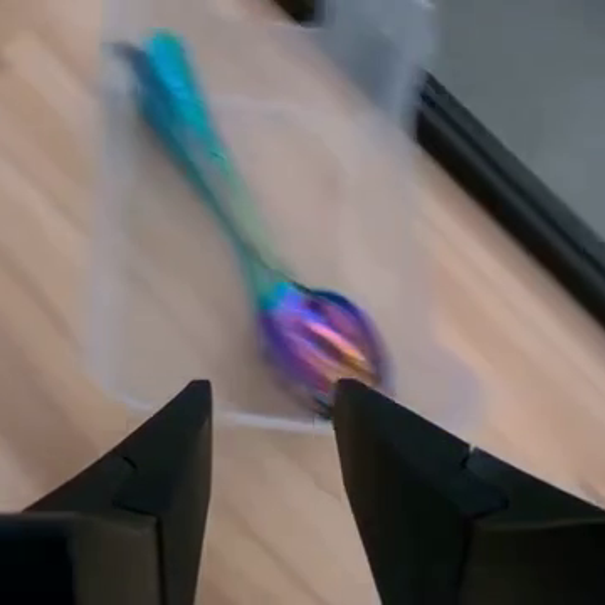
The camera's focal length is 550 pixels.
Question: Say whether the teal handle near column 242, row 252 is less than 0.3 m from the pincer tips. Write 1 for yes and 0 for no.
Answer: 1

